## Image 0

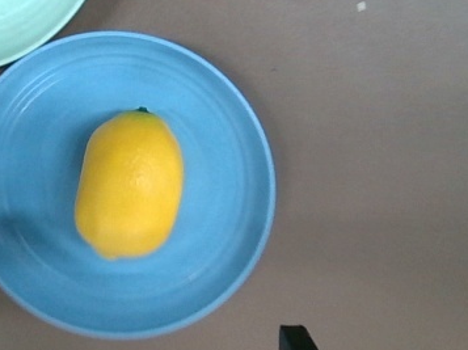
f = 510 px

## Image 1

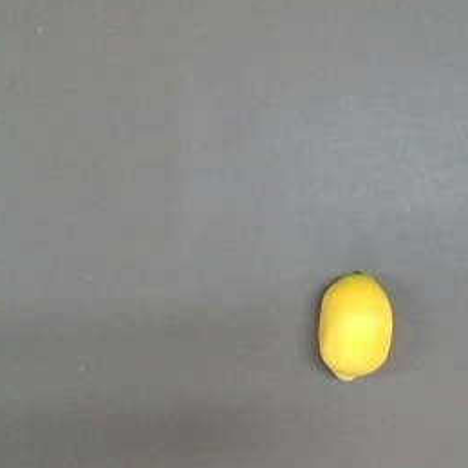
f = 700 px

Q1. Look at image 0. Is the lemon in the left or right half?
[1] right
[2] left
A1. 2

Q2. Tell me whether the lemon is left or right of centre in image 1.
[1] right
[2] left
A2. 1

